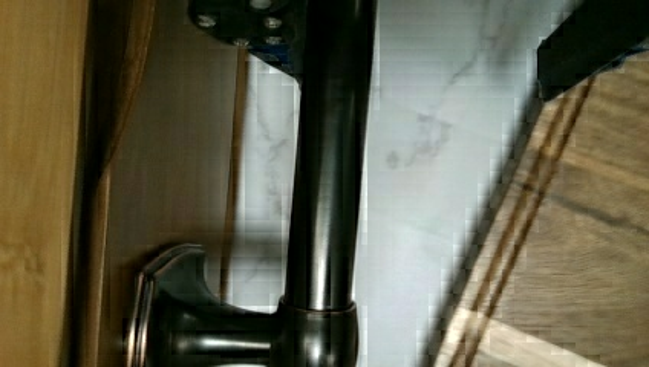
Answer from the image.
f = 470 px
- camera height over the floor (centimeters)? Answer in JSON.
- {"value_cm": 22.2}
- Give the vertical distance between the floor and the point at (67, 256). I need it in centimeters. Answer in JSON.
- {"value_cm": 12.8}
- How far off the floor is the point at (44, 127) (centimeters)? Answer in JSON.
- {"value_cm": 12.8}
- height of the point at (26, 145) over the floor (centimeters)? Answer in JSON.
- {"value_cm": 12.8}
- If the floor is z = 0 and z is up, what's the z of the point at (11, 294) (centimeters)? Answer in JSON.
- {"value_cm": 12.9}
